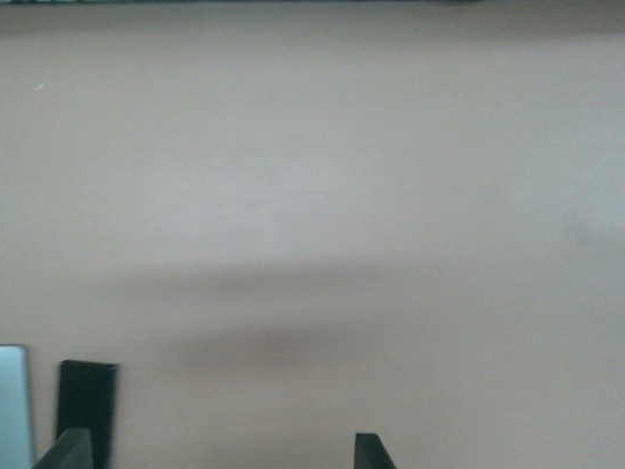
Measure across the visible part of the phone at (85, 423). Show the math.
True span ≈ 7.2 cm
Opposite edges: (56, 421), (113, 425)
Span in the image = √((113 - 56)² + (425 - 421)²) = 57 px
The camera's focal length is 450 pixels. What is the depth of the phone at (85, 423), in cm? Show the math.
Depth = focal length × true span / span in the image = 450 × 7.2 / 57 = 56.8 cm
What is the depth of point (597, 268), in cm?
55.4
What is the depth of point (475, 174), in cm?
53.9
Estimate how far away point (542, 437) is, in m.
0.577
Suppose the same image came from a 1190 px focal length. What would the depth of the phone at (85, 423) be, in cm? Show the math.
Depth = focal length × true span / span in the image = 1190 × 7.2 / 57 = 150.3 cm
